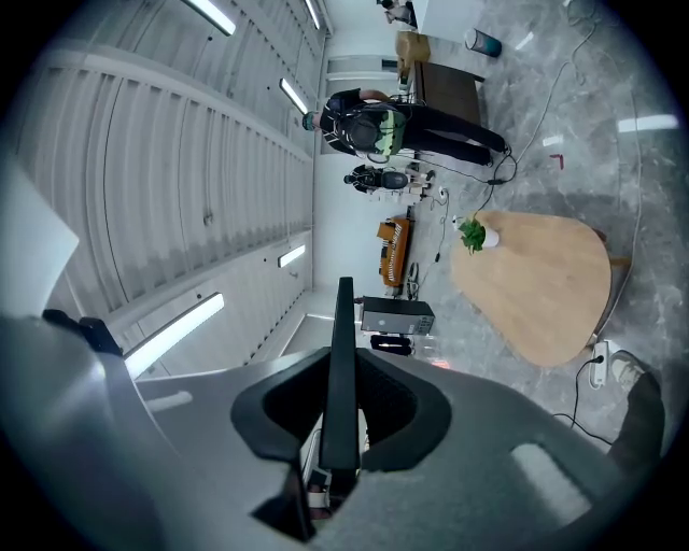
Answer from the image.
The surface at (337, 228) and the surface at (201, 313) are 12 feet apart.
Seen from the camera, the surface at (448, 300) lies at a depth of 6 feet.
From the camera's viewpoint, the farther of the surface at (439, 293) and the surface at (318, 222) is the surface at (318, 222).
The range from the camera to the surface at (243, 199) is 6 feet.
Relative to the camera, the surface at (201, 313) sits at a depth of 4 feet.
The surface at (337, 228) appears at a camera distance of 14 feet.
